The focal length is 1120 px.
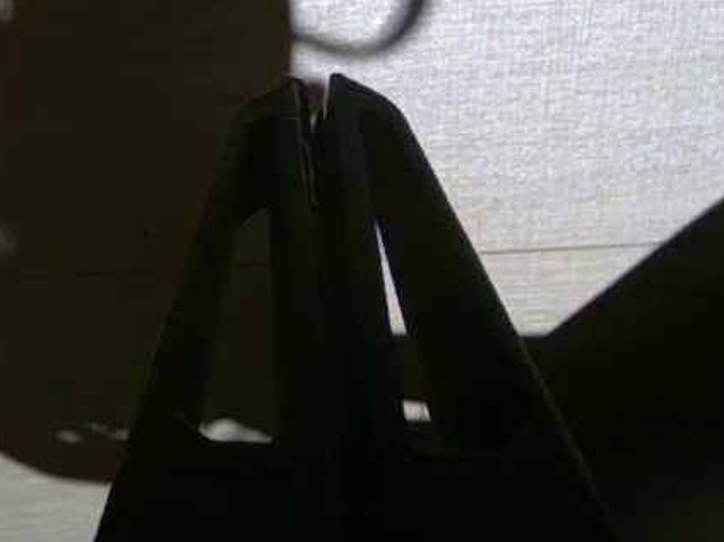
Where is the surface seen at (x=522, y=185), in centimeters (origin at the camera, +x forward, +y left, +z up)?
(47.5, -6.5, 3.7)

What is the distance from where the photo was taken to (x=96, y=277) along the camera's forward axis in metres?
0.48

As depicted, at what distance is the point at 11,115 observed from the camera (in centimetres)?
43.8

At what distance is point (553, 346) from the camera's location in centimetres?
51.5

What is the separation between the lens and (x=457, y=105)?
1.494 feet

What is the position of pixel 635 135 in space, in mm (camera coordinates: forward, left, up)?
(469, -109, 56)

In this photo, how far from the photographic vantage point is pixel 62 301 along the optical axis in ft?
1.58

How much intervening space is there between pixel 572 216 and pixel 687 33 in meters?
0.09

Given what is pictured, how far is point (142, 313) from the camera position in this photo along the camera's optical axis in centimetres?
48.9

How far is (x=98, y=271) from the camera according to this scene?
0.48m

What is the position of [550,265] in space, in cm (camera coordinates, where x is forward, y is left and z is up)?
(49.5, -7.9, 0.4)

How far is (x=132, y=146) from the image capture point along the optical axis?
1.473 feet

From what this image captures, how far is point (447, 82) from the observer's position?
45.0 cm
